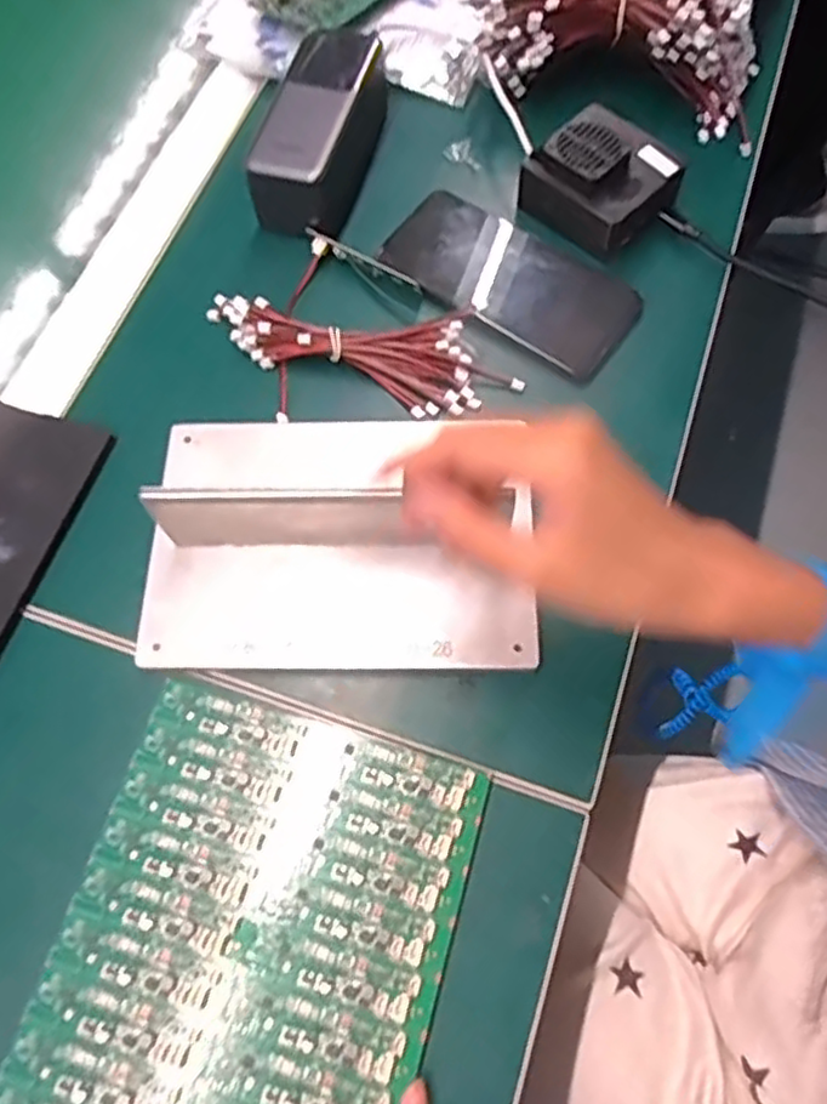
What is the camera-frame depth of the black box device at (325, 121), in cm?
50.2
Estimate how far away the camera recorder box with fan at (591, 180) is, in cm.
47.9
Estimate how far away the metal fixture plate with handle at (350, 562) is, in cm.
39.0
